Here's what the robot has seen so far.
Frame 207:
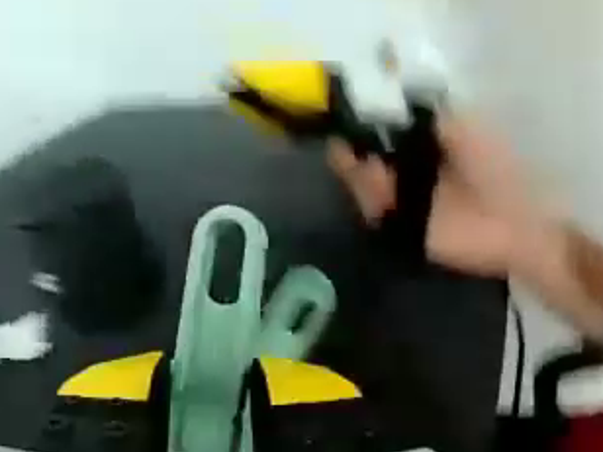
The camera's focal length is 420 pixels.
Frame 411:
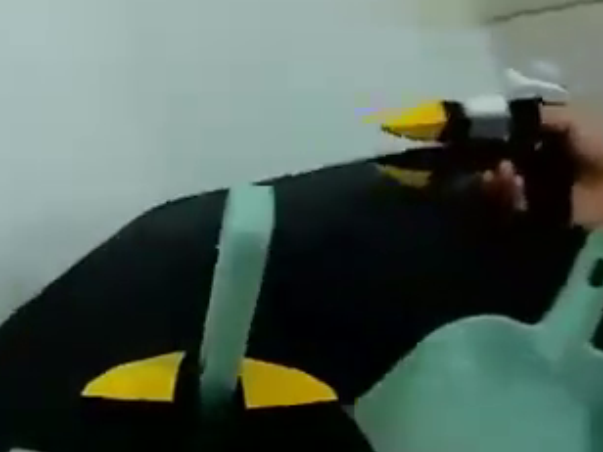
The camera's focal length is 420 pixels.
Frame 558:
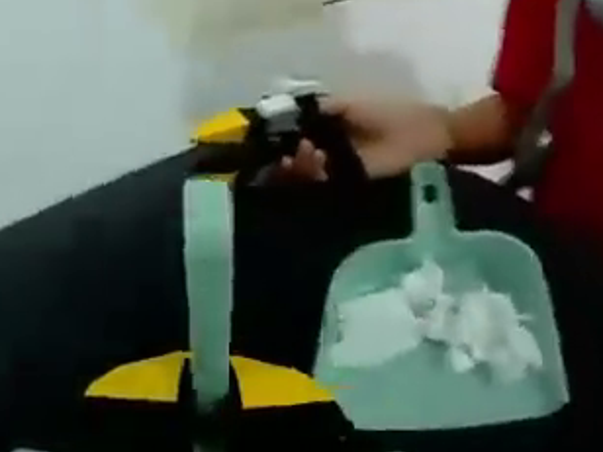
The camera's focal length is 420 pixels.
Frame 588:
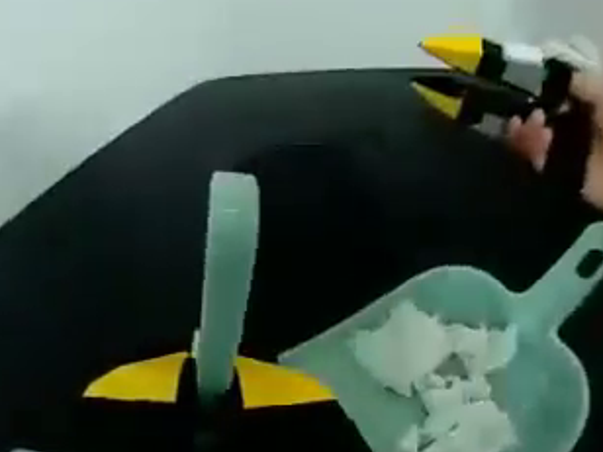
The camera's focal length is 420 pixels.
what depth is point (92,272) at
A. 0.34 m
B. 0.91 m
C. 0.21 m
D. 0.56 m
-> A
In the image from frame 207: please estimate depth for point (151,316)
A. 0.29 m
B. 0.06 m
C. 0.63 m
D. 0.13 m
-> A
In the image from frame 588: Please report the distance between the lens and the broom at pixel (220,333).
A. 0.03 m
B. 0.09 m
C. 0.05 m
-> B
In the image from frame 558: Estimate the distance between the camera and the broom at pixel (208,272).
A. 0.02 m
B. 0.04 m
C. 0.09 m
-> C
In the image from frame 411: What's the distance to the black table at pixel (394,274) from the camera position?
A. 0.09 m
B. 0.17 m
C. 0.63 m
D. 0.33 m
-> D
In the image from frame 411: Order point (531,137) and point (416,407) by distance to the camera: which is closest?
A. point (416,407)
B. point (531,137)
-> A
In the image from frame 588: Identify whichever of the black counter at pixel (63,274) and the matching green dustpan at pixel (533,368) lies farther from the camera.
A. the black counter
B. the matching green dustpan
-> A
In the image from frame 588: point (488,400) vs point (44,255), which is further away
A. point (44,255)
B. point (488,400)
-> A
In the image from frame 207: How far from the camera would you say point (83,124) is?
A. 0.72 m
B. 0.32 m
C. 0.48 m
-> A
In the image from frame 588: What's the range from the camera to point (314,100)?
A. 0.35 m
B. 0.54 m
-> B
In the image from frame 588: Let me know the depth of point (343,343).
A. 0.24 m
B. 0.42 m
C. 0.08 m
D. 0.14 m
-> A
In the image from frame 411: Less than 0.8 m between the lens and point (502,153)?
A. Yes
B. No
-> A
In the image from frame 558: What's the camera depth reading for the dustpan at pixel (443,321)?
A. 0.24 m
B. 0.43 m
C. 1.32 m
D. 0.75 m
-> A
